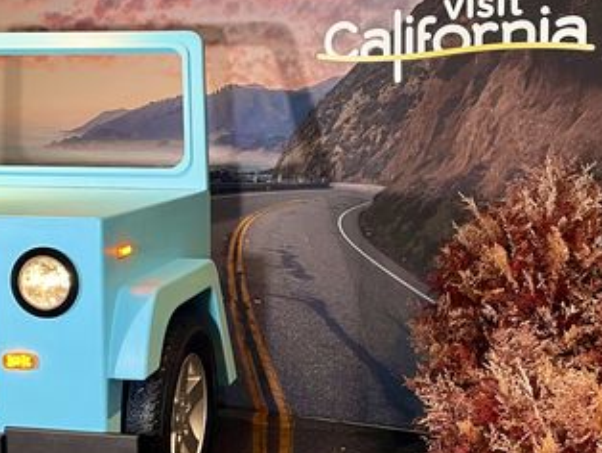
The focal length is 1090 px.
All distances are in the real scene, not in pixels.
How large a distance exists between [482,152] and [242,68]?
1.30 m

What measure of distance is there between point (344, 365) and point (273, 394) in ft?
1.36

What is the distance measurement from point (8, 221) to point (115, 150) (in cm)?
254

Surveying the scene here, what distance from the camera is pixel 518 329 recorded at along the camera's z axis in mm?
3669

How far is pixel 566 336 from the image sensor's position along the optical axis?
354 cm

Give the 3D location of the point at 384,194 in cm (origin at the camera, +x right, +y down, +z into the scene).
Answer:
(41, -15, 536)

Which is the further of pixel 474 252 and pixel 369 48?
pixel 369 48

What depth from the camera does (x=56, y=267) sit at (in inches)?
129

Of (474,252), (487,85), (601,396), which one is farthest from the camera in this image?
(487,85)

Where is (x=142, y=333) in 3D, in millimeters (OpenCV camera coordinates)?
(-488, 328, 3315)

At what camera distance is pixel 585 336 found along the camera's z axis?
363 centimetres

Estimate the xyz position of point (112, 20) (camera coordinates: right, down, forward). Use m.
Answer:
(-1.01, -1.10, 5.80)

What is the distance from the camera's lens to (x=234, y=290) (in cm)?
562

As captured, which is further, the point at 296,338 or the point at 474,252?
the point at 296,338

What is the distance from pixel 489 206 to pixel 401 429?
1.23 metres

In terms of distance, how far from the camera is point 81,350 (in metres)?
3.27

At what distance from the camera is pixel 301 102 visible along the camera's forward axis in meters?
5.44

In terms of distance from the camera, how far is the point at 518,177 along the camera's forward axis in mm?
5079

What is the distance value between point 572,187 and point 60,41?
2198 mm

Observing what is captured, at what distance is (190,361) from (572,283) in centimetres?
138

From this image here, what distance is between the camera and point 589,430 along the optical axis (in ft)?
9.39

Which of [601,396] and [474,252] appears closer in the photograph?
[601,396]

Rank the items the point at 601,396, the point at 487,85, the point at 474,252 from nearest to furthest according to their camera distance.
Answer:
1. the point at 601,396
2. the point at 474,252
3. the point at 487,85
